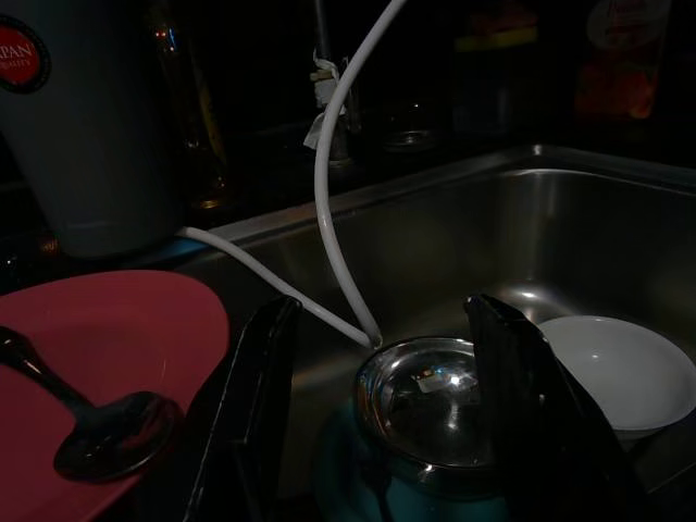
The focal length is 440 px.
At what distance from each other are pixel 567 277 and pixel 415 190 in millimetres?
216

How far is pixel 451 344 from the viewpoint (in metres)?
0.43

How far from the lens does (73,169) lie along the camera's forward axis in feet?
1.07

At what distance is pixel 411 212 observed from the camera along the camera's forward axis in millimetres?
482

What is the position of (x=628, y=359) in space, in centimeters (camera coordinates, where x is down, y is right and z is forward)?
(10.3, 27.5, 43.7)

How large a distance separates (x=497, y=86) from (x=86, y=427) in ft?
1.73

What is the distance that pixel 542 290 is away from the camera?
1.788ft

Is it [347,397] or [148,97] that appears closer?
[148,97]

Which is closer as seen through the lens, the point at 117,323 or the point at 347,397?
the point at 117,323

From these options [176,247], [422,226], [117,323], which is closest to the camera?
[117,323]

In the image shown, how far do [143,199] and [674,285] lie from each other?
0.50 metres

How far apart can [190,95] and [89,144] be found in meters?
0.11

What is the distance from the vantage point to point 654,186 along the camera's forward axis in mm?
433

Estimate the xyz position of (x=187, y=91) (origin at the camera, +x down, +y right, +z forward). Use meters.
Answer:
(-0.146, -0.145, 0.396)

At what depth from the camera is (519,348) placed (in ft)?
0.26

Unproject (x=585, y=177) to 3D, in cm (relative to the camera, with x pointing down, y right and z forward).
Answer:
(-8.7, 26.2, 49.3)

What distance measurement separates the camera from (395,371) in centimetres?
41.4

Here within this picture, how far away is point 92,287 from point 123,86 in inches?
6.11

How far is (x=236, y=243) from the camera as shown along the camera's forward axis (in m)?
0.43

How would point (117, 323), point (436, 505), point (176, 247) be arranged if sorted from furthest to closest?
point (176, 247) → point (436, 505) → point (117, 323)

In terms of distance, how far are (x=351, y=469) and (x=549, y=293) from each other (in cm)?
32.3

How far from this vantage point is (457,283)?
0.53 meters
